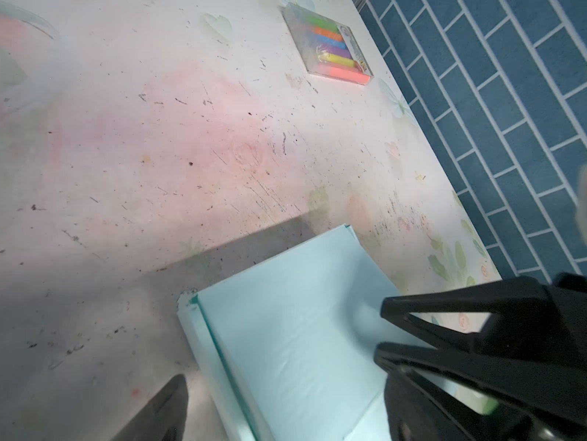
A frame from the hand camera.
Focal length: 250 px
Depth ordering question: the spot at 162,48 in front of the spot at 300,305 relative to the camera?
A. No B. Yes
A.
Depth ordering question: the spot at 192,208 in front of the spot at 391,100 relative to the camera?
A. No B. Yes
B.
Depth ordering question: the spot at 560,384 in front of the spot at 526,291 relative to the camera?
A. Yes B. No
A.
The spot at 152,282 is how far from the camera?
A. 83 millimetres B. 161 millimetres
B.
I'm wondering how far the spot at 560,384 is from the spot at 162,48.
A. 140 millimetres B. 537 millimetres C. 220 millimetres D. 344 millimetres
D.
